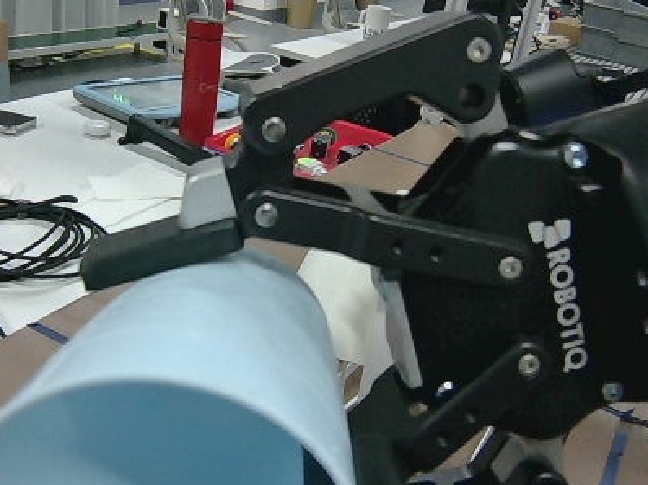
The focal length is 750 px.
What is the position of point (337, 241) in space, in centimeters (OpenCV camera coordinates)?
(0.3, 0.0, 17.1)

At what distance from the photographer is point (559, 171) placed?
177 mm

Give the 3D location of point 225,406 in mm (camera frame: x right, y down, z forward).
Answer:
(-25, 41, 192)

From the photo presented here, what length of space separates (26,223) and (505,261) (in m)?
0.92

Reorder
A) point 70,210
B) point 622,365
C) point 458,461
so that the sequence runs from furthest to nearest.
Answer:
point 70,210
point 458,461
point 622,365

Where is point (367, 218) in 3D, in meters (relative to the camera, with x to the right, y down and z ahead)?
(0.010, -0.005, 0.169)

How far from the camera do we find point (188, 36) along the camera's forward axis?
4.136 ft

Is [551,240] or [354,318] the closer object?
[551,240]

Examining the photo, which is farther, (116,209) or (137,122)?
(137,122)

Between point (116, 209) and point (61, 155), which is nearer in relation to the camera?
point (116, 209)

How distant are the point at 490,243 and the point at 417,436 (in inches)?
2.01

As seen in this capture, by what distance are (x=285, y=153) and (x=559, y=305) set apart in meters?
0.08

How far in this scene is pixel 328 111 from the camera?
164mm

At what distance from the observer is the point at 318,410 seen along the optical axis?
136mm

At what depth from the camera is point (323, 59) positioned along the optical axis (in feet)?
0.57

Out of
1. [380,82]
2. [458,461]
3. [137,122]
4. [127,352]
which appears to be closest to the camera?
[127,352]

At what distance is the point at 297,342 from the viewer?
0.16 m

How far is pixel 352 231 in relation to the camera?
17.0cm

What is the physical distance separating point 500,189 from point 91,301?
1.957 feet

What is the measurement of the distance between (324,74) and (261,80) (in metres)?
0.02

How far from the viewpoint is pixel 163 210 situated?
109.4cm

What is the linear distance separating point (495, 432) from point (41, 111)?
1354mm

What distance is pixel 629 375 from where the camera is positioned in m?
0.19
